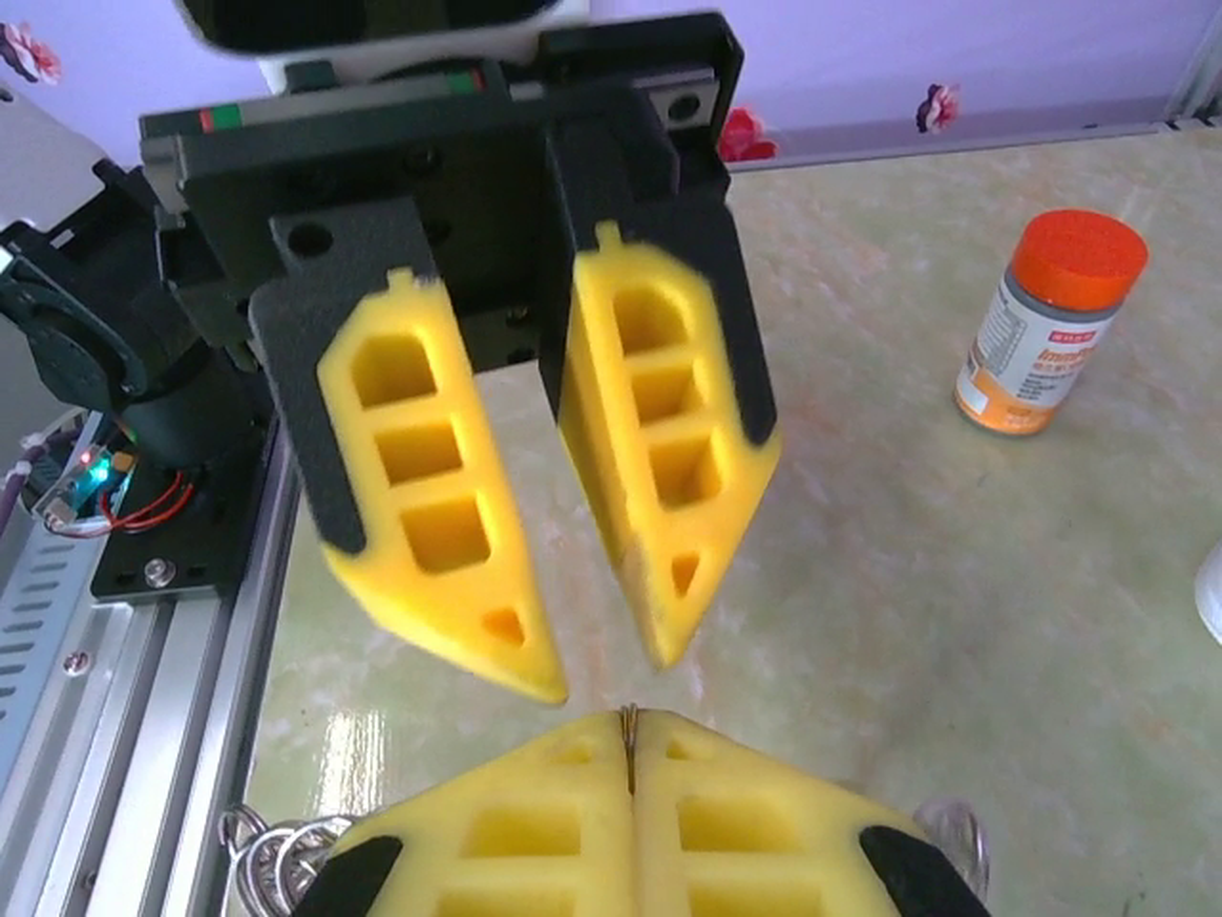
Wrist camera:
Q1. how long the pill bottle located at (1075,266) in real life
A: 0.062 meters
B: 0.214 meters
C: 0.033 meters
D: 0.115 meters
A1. D

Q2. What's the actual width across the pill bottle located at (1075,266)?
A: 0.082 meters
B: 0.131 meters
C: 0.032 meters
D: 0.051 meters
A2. D

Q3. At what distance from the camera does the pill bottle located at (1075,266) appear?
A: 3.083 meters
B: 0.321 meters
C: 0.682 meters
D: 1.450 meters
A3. B

